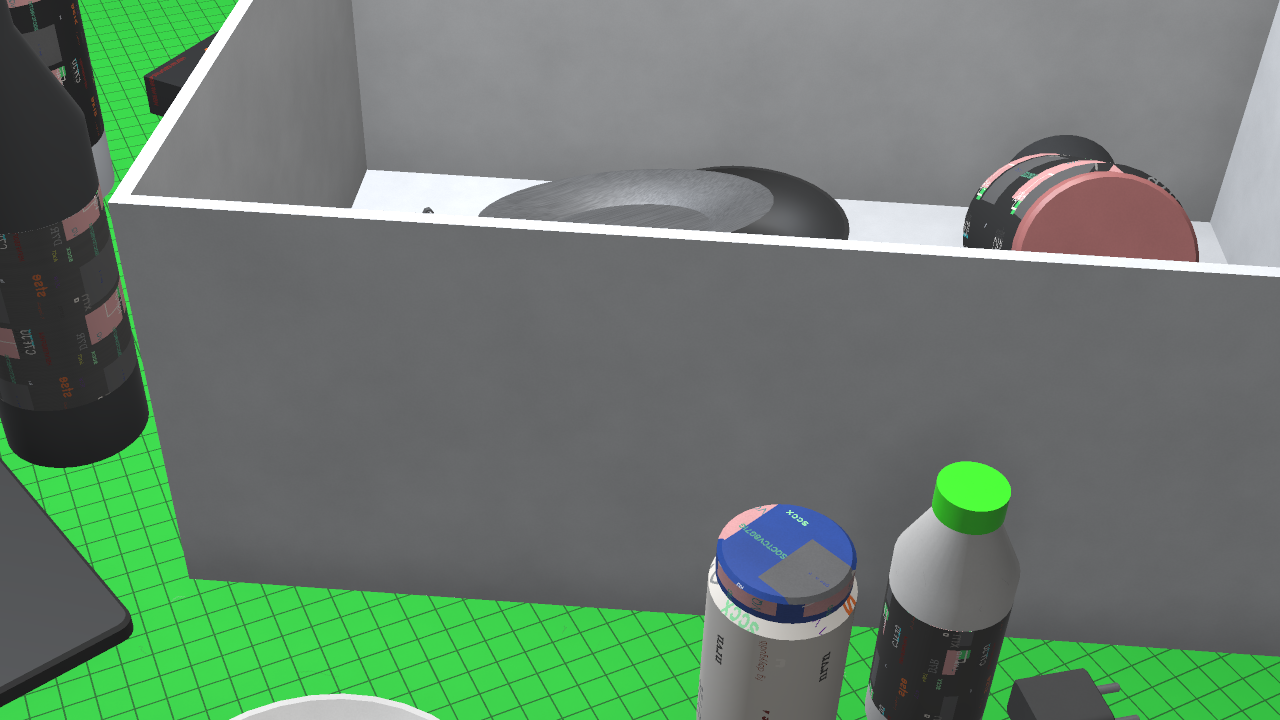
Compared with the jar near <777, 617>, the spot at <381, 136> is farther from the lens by 44 centimeters.
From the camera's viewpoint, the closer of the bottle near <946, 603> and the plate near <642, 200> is the bottle.
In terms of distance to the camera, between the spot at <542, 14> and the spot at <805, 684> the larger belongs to the spot at <542, 14>.
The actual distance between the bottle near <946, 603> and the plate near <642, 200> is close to 38 centimeters.
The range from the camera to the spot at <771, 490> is 69 centimeters.
